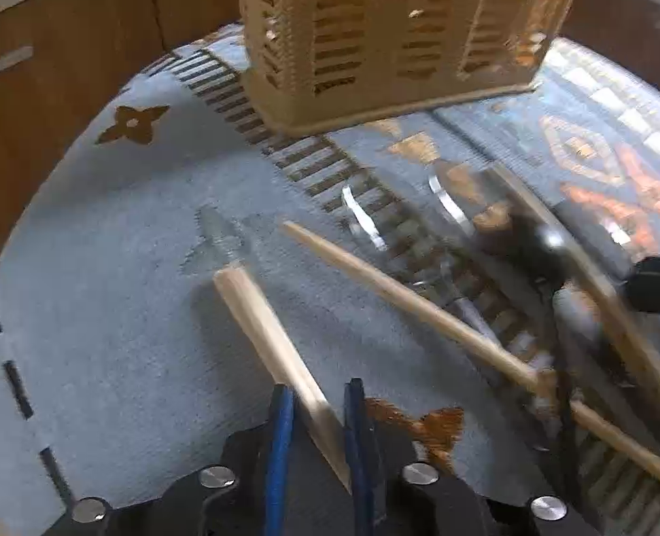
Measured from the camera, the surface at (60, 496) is 10.4 centimeters away.
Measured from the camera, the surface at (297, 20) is 14.2 centimeters away.
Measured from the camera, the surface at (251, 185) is 17.5 centimeters away.
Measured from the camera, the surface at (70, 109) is 29.6 centimeters away.
